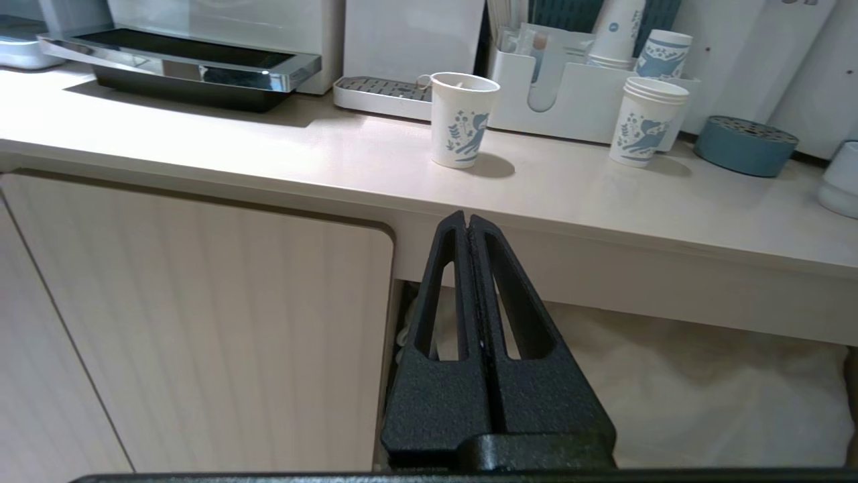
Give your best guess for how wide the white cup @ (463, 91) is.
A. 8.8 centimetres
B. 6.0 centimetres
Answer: B
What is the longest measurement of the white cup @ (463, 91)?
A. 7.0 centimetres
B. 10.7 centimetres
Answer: B
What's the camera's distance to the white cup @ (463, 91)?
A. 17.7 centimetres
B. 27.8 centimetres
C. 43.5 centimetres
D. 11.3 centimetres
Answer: C
